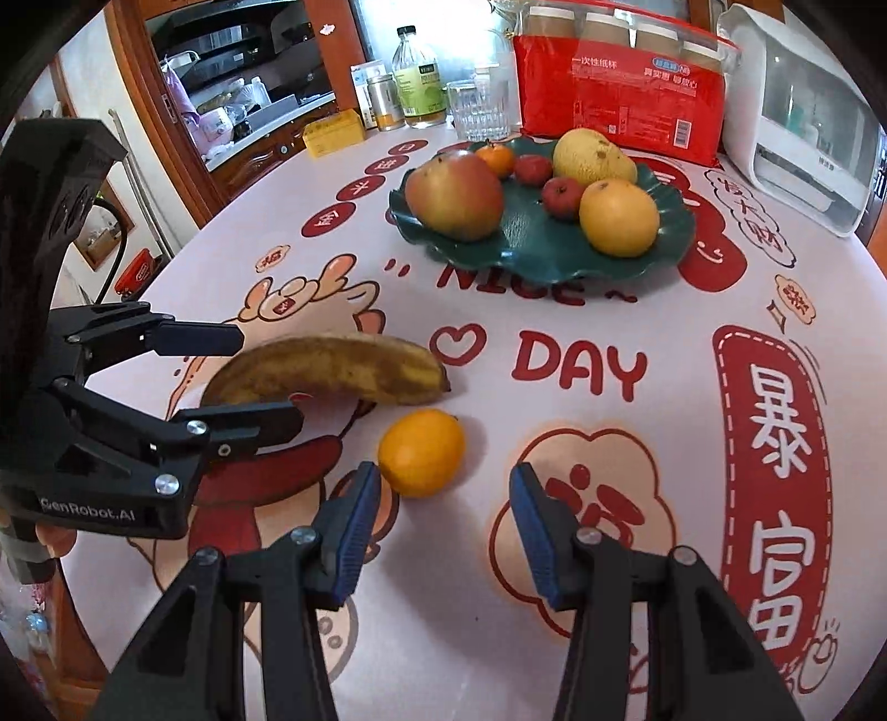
Input: Quick check: width of the banana near (383, 369) (cm)? Leave out the unit.
Output: 2.7
Input: Can you estimate how far the banana near (383, 369) is from the small orange near (497, 156) (cm)? Leave out the unit.
Output: 23.4
